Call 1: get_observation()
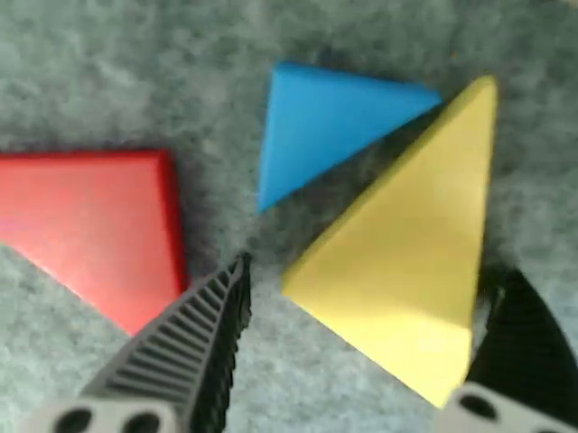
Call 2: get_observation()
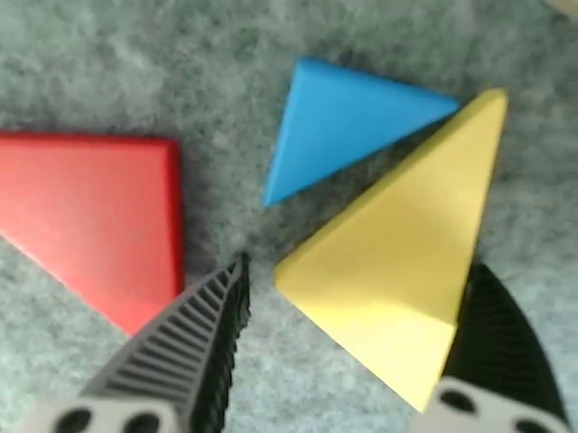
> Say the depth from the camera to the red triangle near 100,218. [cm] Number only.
9.4
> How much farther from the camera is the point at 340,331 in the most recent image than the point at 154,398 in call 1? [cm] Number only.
3.0
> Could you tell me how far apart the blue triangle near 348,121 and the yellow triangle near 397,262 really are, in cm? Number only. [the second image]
3.6
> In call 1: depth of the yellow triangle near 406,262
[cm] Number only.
9.4
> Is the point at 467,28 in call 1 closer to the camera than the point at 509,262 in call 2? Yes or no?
yes
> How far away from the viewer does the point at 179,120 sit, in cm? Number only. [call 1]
9.5
